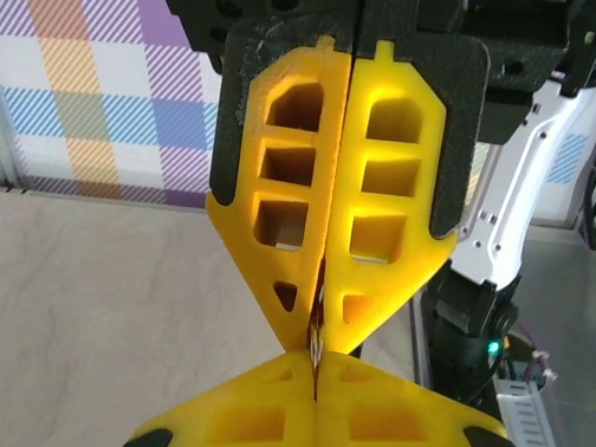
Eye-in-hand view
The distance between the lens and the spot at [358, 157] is 0.089 m.
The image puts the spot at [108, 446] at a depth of 0.465 m.
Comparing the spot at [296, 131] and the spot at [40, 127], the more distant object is the spot at [40, 127].
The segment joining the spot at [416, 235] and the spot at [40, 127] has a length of 0.904 m.
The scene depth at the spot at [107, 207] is 0.797 m.
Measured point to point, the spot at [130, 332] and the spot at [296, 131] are 0.552 m apart.
